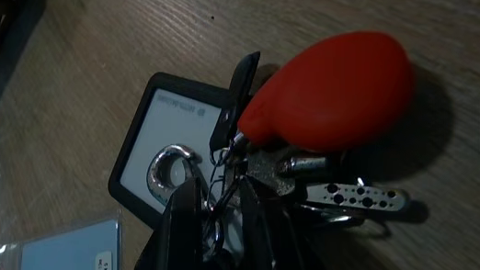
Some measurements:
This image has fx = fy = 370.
Input: Please, the length of the red fob?
Output: Roughly 0.048 m.
Input: Who's closer to the camera, the dark card holder or the keys?
Output: The keys is nearer.
Input: Tell me how far into the scene the red fob sits, measured from the camera.
Output: It's 0.091 m away.
